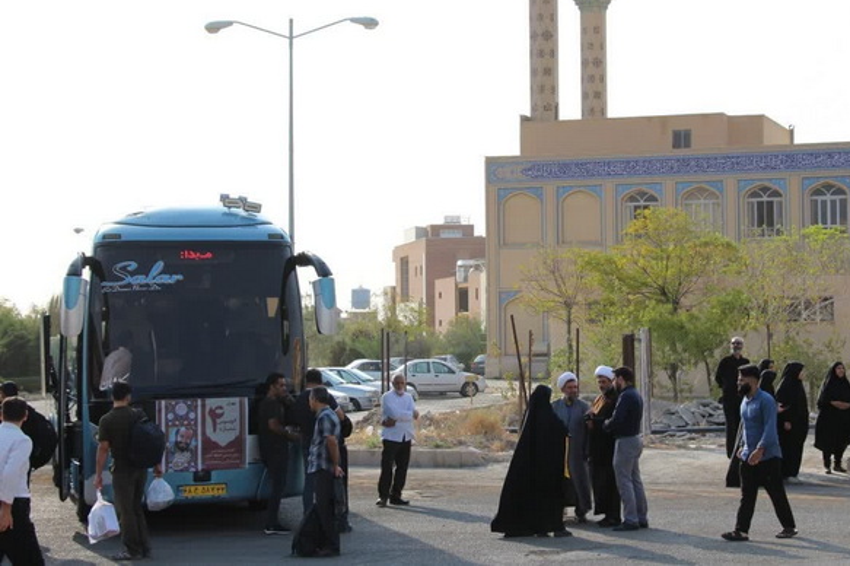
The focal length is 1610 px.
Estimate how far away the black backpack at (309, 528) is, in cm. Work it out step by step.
Endpoints: (314, 506), (298, 557)
Real size ≈ 39.0 cm
Apparent size = √((314 − 298)² + (557 − 506)²) = 53 px
Depth = focal length × real size ÷ apparent size = 1610 × 39.0 ÷ 53 = 1184.7 cm
